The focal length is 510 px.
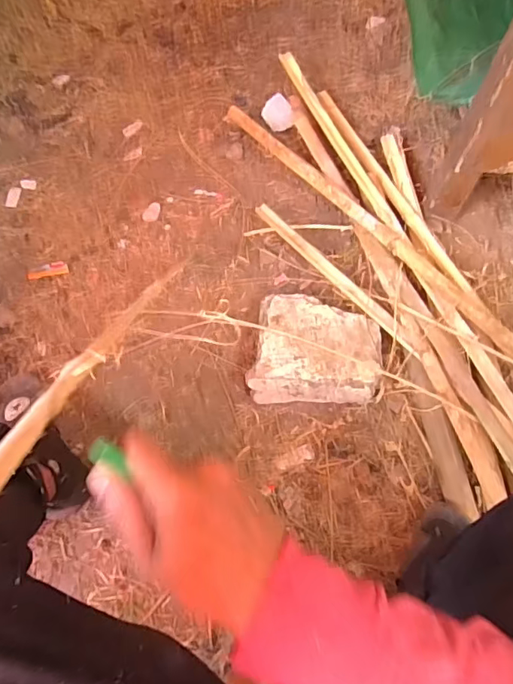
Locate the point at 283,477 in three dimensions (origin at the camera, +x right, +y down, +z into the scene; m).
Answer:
(0.042, 0.212, 0.796)

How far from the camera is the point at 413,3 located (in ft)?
3.10

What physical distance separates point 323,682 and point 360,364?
543 mm

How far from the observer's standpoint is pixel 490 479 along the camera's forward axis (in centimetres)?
71.1

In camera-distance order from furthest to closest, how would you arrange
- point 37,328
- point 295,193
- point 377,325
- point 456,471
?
point 295,193, point 37,328, point 377,325, point 456,471

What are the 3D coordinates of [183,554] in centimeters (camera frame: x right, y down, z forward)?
(-3.8, 11.0, 26.4)

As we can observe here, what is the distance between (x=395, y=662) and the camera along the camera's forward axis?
258 mm

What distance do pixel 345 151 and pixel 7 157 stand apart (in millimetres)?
711

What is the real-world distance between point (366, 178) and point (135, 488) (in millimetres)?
830

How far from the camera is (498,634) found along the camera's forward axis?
11.36 inches

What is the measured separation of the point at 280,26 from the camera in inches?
49.38

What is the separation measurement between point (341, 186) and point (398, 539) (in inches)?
23.80

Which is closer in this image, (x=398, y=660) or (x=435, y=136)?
(x=398, y=660)

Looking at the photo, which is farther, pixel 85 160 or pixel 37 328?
pixel 85 160

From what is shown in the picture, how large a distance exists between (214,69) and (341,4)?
15.04 inches

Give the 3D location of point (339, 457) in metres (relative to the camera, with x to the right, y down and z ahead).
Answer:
(0.130, 0.181, 0.800)

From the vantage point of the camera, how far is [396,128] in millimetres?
1077

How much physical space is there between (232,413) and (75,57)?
958 millimetres

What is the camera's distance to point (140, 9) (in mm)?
1295

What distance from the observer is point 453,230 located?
94.5 cm

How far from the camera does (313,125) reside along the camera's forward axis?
1020 mm

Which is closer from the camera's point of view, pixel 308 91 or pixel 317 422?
pixel 317 422

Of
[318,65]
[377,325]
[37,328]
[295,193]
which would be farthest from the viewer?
[318,65]
